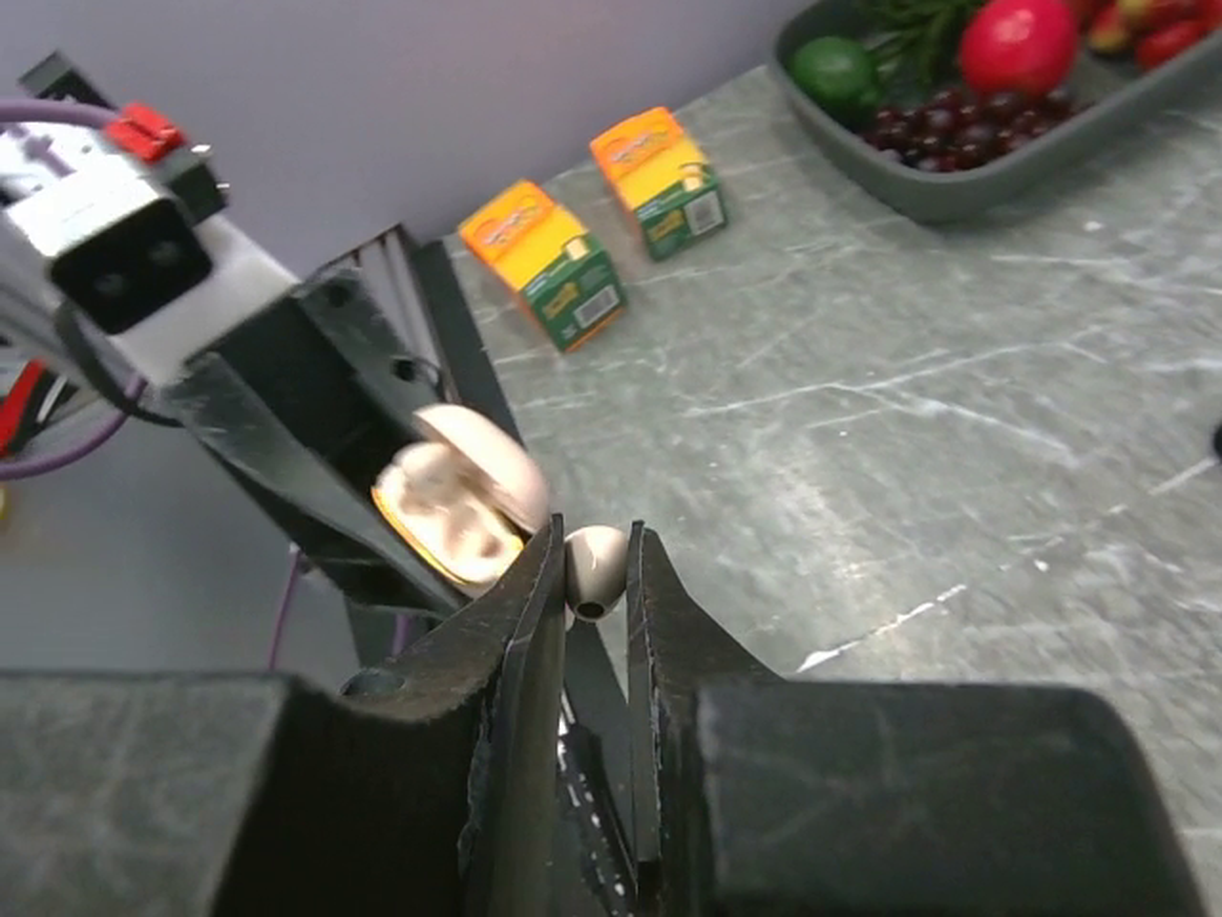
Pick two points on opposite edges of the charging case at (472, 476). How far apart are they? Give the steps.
Actual size ≈ 4.2 cm
Edge pixels: (414, 547), (507, 435)
Apparent size = √((507 − 414)² + (547 − 435)²) = 146 px
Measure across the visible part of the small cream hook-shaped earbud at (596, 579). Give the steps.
Actual size ≈ 1.9 cm
Edge pixels: (596, 526), (596, 619)
Apparent size = 619 − 526 = 93 px
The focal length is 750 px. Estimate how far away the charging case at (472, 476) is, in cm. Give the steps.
Depth = focal length × actual size ÷ apparent size = 750 × 4.2 ÷ 146 = 21.6 cm
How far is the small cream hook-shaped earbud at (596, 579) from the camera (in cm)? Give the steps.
Depth = focal length × actual size ÷ apparent size = 750 × 1.9 ÷ 93 = 15.3 cm
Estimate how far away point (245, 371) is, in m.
0.246
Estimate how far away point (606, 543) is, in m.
0.146
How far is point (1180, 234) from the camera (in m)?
0.500
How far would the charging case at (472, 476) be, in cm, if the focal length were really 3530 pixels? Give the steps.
Depth = focal length × actual size ÷ apparent size = 3530 × 4.2 ÷ 146 = 101.5 cm
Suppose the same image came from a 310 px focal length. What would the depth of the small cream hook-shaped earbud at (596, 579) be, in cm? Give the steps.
Depth = focal length × actual size ÷ apparent size = 310 × 1.9 ÷ 93 = 6.3 cm
